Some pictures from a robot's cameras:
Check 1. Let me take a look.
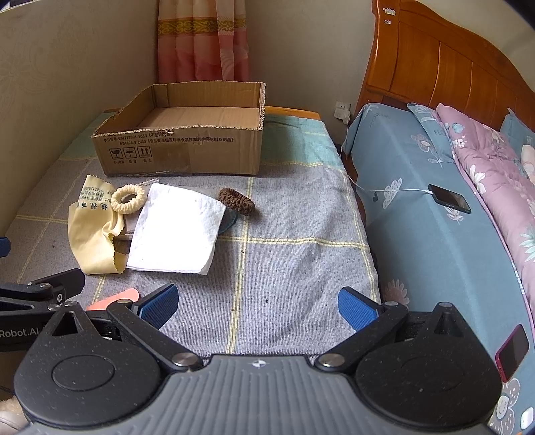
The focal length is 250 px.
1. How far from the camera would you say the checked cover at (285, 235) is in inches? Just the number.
11.5
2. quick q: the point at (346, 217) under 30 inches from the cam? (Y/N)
Y.
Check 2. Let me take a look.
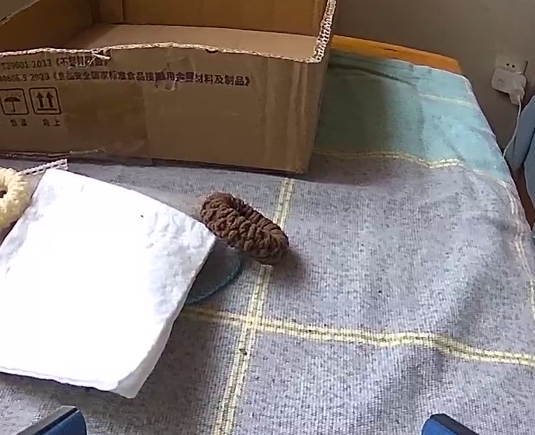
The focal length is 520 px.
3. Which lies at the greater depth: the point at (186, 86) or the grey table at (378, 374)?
point at (186, 86)
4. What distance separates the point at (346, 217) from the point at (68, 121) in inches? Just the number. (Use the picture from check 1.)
23.4
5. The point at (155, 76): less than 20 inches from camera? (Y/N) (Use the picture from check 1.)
N.
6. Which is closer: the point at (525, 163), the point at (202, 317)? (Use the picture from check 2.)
point at (202, 317)
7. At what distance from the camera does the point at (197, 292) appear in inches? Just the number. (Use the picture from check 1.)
9.3
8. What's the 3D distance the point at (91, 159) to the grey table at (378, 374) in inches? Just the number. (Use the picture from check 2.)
8.9
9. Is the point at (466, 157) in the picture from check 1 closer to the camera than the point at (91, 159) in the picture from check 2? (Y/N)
N.
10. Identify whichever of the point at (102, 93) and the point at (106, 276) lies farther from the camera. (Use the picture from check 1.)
point at (102, 93)
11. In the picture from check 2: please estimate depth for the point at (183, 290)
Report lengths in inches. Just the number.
8.5
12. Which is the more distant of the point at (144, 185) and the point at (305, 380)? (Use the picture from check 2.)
point at (144, 185)
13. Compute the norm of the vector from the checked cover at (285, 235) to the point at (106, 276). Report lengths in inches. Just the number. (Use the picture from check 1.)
8.4
